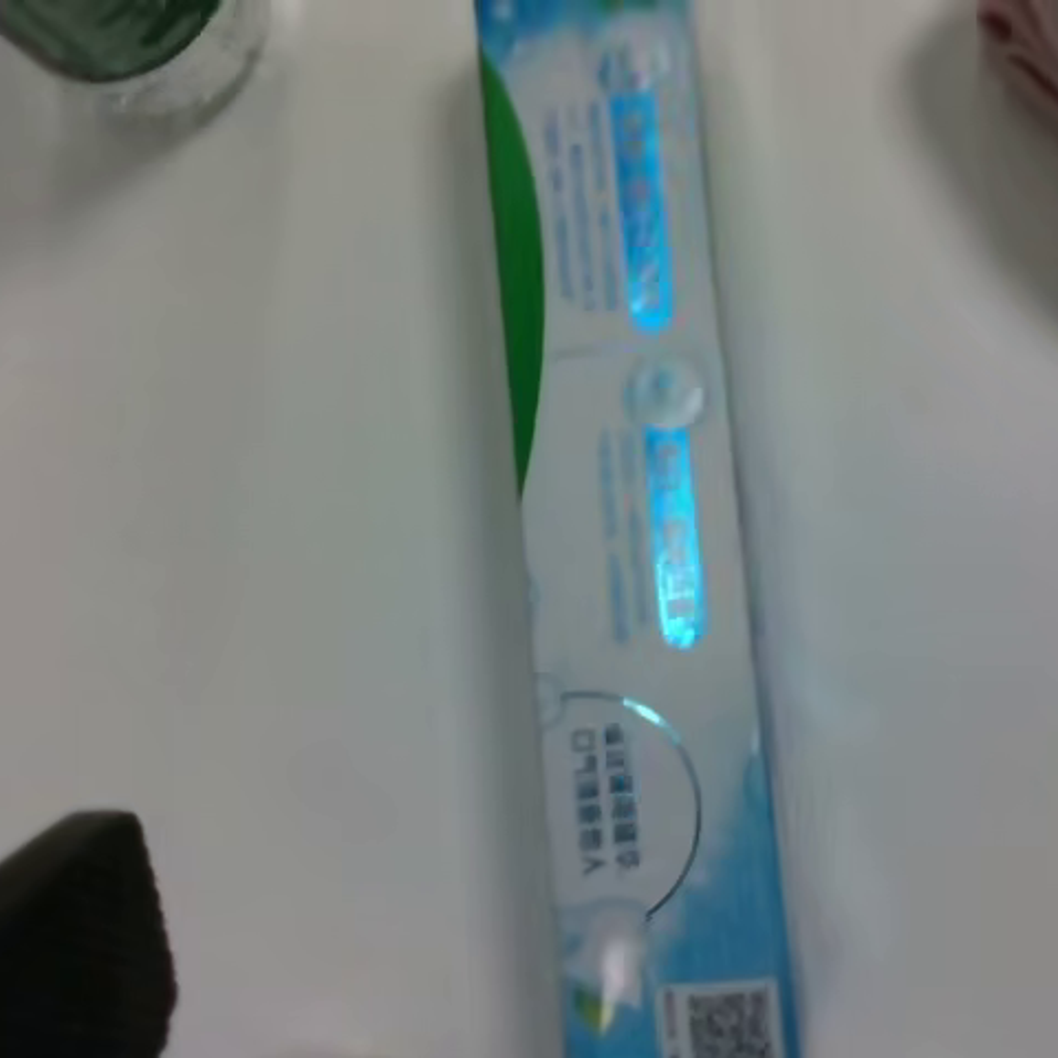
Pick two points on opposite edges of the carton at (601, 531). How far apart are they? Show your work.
Real span: about 4.4 cm
Opposite edges: (522, 538), (740, 520)
Span in pixels = sqrt((740 - 522)^2 + (538 - 520)^2) = 219 px
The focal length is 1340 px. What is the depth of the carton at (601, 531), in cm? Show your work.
Depth = focal length * real span / span in pixels = 1340 * 4.4 / 219 = 26.9 cm
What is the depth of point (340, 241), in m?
0.335
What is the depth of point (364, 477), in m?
0.325
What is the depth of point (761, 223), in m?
0.316
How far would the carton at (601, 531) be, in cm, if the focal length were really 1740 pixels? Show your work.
Depth = focal length * real span / span in pixels = 1740 * 4.4 / 219 = 35.0 cm
